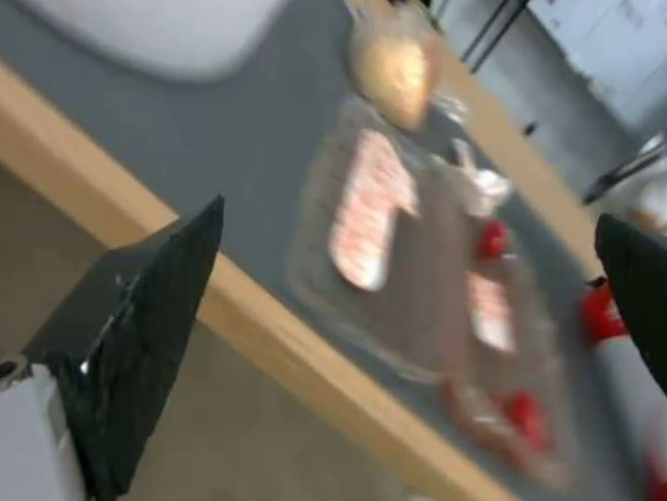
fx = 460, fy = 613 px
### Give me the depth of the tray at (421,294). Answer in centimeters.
about 32.5 cm

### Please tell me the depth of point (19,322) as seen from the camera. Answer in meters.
about 0.921 m

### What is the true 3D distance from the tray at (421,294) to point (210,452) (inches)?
about 32.7 in

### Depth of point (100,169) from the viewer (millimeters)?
about 207 mm

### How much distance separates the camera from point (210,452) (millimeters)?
about 1024 mm

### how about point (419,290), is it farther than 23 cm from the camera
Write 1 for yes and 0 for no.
1

